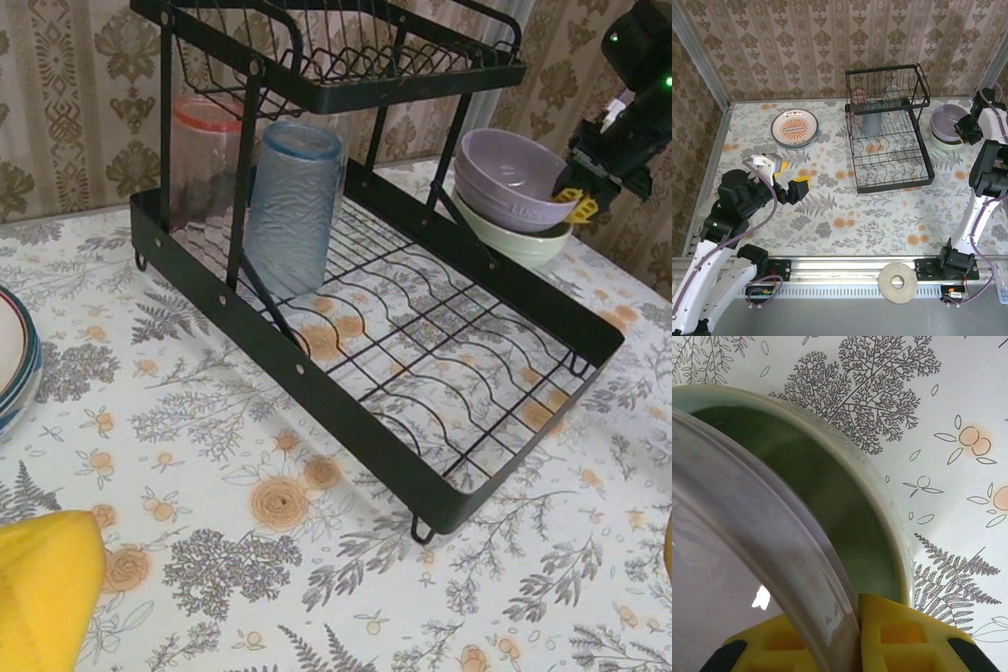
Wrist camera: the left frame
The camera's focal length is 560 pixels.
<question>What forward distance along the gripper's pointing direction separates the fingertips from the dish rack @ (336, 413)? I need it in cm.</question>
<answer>Close to 26.7 cm.</answer>
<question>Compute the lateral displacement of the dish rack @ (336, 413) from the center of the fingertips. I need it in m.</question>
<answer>Probably 0.027 m left.</answer>
